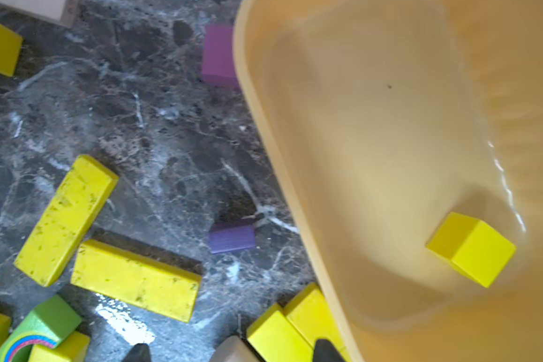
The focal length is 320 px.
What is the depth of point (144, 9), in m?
0.233
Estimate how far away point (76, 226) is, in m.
0.227
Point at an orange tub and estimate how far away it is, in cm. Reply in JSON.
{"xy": [415, 74], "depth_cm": 22.0}
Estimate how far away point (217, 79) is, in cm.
21.2
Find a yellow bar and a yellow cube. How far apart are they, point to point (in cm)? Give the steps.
Yellow bar: pixel (90, 182), depth ≈ 22.5 cm
Yellow cube: pixel (465, 242), depth ≈ 19.5 cm
Offset in the image plane ≈ 24.8 cm
Depth offset = 22.5 - 19.5 = 3.0 cm
Distance = sqrt(offset in the image plane^2 + depth offset^2) = sqrt(24.8^2 + 3.0^2) = 25.0 cm
